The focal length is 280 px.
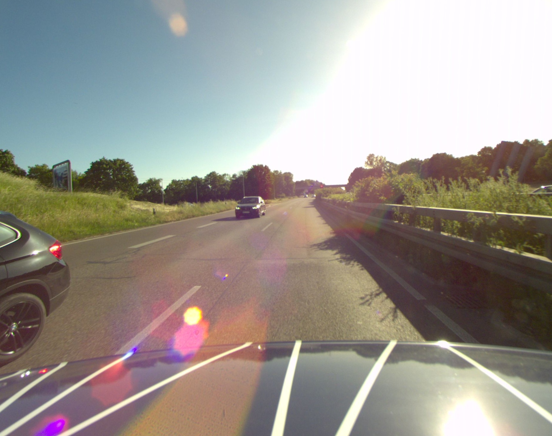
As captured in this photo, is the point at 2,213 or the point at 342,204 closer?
the point at 2,213

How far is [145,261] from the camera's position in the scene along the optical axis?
7.96 m

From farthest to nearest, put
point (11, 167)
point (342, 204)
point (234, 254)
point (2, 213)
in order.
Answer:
point (11, 167) → point (342, 204) → point (2, 213) → point (234, 254)

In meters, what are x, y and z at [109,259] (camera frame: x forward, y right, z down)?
(8.43, -4.64, 1.15)

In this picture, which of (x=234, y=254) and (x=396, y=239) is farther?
(x=234, y=254)

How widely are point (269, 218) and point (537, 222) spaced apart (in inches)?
693

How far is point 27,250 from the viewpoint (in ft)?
11.4

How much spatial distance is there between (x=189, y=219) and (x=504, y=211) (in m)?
20.7

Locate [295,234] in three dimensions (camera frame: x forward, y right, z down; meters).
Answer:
(12.21, 0.90, 0.69)

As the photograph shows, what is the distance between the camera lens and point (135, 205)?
26991 millimetres

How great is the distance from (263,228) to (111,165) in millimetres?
72559

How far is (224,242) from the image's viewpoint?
10733 millimetres

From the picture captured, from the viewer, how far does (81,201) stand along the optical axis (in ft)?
64.8

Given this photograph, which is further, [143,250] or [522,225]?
[143,250]

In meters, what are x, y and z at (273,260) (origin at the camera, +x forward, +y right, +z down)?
(7.51, -0.01, 1.09)

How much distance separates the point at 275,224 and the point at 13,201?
13.1 m

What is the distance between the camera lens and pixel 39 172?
69.8m

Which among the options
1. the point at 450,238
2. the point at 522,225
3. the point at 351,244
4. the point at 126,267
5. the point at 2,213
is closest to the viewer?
the point at 522,225

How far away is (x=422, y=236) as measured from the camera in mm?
5762

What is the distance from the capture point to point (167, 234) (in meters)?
13.7

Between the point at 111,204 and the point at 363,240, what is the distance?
19645 mm

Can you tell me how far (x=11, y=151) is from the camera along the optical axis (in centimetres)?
6944

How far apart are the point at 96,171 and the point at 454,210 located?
86.6m
